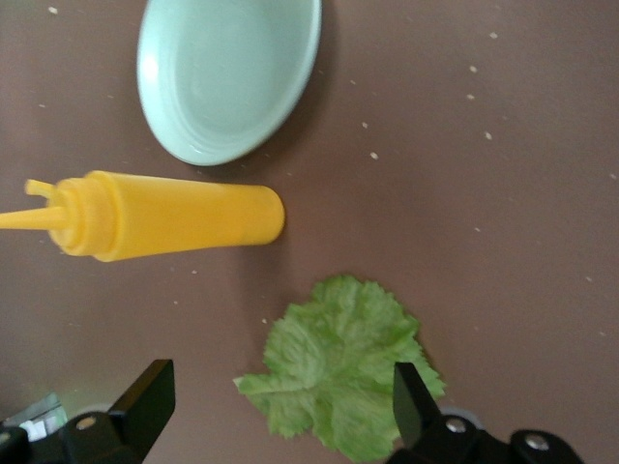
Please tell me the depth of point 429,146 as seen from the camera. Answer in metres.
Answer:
0.234
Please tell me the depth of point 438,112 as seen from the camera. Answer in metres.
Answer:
0.231
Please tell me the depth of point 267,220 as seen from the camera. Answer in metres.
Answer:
0.277
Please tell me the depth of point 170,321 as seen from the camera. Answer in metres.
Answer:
0.373
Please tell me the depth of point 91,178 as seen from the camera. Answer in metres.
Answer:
0.183
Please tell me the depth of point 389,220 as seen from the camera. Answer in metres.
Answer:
0.249
